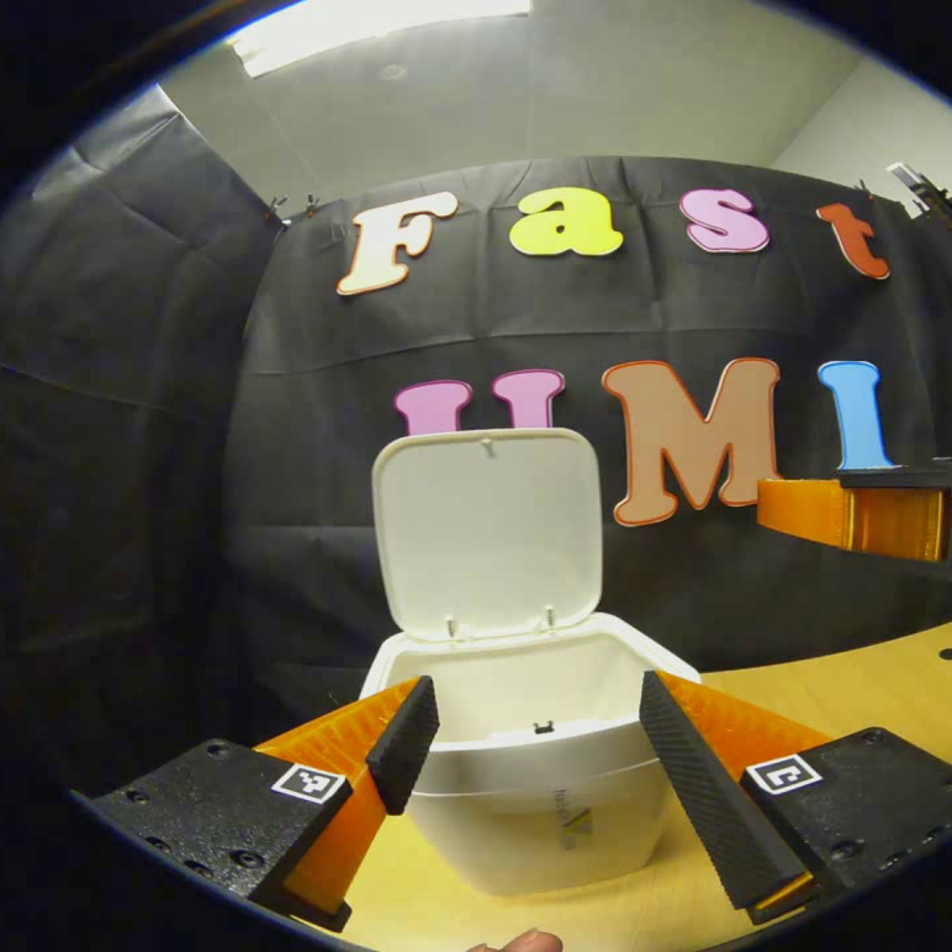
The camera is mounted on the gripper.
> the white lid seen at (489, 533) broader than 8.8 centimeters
Yes.
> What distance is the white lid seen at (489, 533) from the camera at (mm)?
Approximately 337 millimeters.
